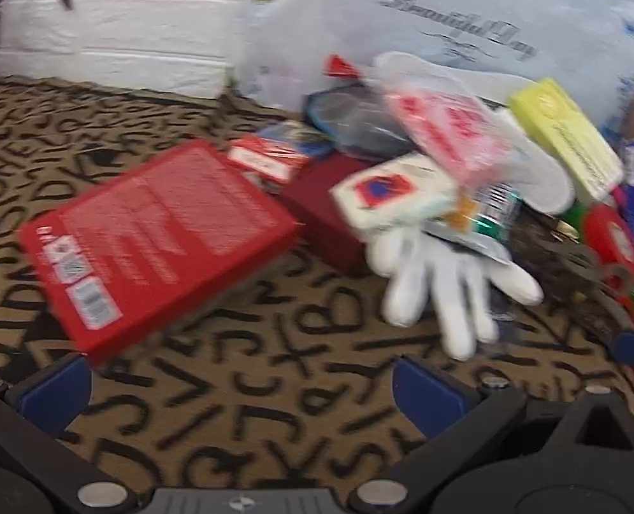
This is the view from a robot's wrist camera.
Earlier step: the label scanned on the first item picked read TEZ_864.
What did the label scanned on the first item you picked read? TEZ_864
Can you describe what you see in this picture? A gripper is open over a brown surface patterned with black letters, where a large flat box lies beside a pile of assorted packets, boxes and a glove, with a pale plastic bag behind them.
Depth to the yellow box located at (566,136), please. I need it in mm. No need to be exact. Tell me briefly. Roughly 373 mm from the viewpoint.
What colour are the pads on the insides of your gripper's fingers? Dark blue
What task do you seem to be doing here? I seem to be getting ready to pick up an item from the cluttered pile.
